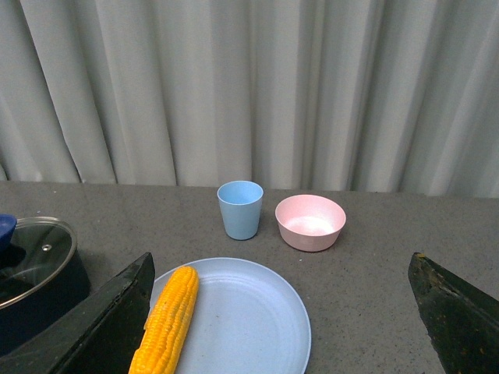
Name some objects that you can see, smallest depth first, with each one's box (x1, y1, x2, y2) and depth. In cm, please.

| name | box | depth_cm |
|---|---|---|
| yellow corn cob | [129, 266, 199, 374] | 33.6 |
| light blue plate | [150, 258, 311, 374] | 39.8 |
| dark pot with lid | [0, 217, 90, 356] | 42.2 |
| light blue cup | [217, 181, 264, 240] | 56.5 |
| pink bowl | [275, 195, 346, 252] | 57.4 |
| gray curtain | [0, 0, 499, 197] | 59.2 |

